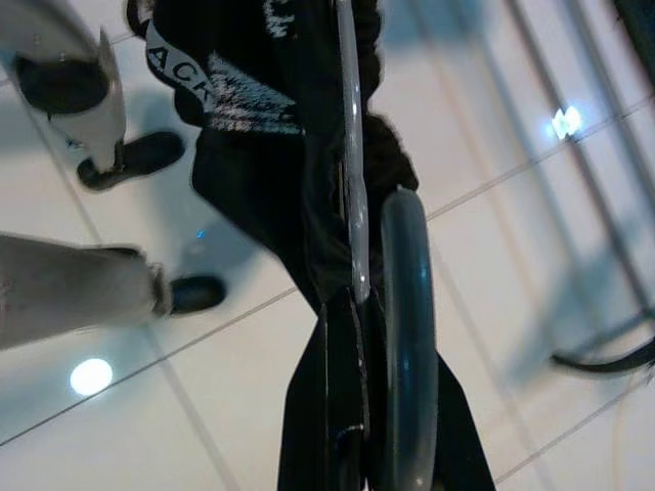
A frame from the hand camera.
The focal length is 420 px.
* **more remote of pixel <482, 163> and pixel <207, 310>:** pixel <482, 163>
* **more remote of pixel <635, 289> and pixel <20, 324>:** pixel <635, 289>
* **pixel <546, 90> camera range:** 34.0 inches
* **pixel <635, 289> ↔ pixel <20, 324> distance:** 41.9 inches
* **estimated depth of pixel <584, 268>:** 34.5 inches
* **lens-to-pixel <524, 41> distance:** 33.8 inches
